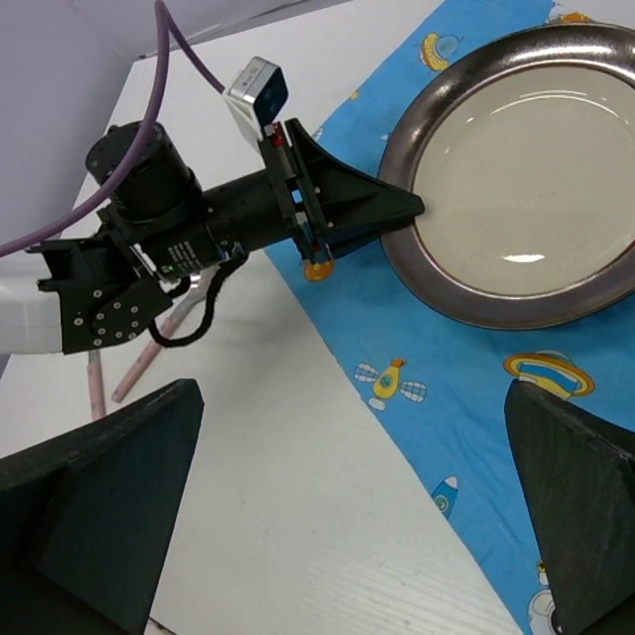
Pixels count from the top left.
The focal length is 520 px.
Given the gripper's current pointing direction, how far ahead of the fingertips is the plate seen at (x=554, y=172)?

Around 0.228m forward.

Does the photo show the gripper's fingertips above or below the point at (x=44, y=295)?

The gripper's fingertips appear below the point at (x=44, y=295) in the photo.

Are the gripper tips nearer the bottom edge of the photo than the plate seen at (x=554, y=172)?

Yes.

